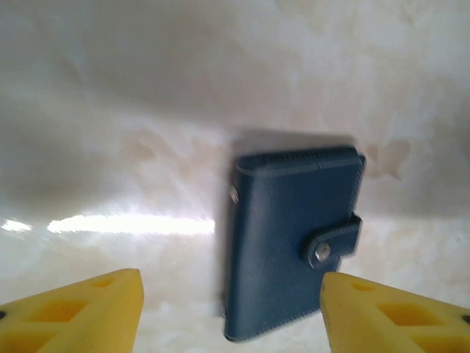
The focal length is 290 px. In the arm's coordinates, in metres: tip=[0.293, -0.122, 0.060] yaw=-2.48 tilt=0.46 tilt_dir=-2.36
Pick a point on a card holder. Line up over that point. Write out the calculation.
Card holder: at (296, 224)
Where the gripper would land: (186, 215)
Gap right in the image ≈ 0.050 m
Gap up in the image ≈ -0.009 m
Image right, in the arm's axes = (cos(yaw), sin(yaw)) = (cos(-2.48), sin(-2.48)) = (-0.789, -0.614)
Image up, in the arm's axes = (-sin(yaw), cos(yaw)) = (0.614, -0.789)
Move = gap right * image right + gap up * image up = 0.050 * (-0.789, -0.614) + (-0.009) * (0.614, -0.789) = (-0.045, -0.024) m
Target = tip + move = (0.293, -0.122) + (-0.045, -0.024) = (0.248, -0.146) m
Length of the move = sqrt((-0.045)^2 + (-0.024)^2) = 0.051 m
Lined up already (within 0.02 m)? 0.051 >= 0.02, so no
